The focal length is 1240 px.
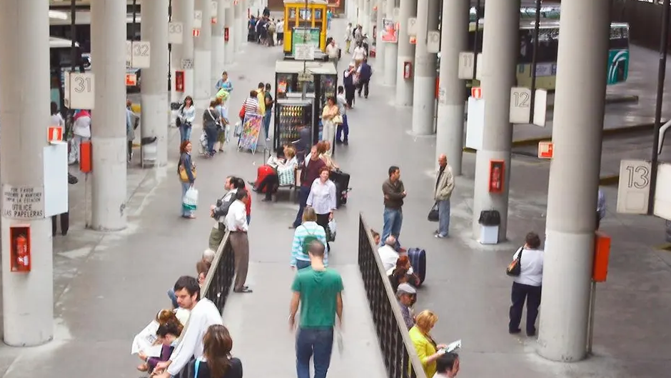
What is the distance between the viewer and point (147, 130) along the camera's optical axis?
28311 millimetres

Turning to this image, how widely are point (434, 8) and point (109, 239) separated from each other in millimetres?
14637

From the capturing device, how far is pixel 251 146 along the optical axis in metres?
30.7

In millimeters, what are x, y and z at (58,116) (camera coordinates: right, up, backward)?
(-4097, 1064, -18345)

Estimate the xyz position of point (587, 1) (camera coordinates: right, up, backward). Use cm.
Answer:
(307, 228, -1522)

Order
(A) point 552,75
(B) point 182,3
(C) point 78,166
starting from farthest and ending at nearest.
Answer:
(A) point 552,75 → (B) point 182,3 → (C) point 78,166

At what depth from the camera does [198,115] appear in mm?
36656

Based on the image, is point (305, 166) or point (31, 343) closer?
point (31, 343)

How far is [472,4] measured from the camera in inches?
2051

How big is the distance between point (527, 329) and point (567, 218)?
70.2 inches

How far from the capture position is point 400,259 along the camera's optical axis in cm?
1492

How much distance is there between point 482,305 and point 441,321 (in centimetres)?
116

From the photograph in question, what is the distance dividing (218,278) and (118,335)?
251 centimetres

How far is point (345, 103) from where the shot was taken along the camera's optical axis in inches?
1619

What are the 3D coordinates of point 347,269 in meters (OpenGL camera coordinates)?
(0.17, -1.16, -17.77)

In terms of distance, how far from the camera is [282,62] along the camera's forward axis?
30104mm

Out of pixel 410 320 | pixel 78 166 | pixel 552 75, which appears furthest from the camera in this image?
pixel 552 75

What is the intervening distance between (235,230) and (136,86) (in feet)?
69.3

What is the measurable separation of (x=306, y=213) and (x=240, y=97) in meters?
26.1

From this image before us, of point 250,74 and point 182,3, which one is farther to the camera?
point 250,74

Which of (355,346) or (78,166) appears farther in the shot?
(78,166)

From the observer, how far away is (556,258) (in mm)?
15647

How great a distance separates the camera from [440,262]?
2014 cm
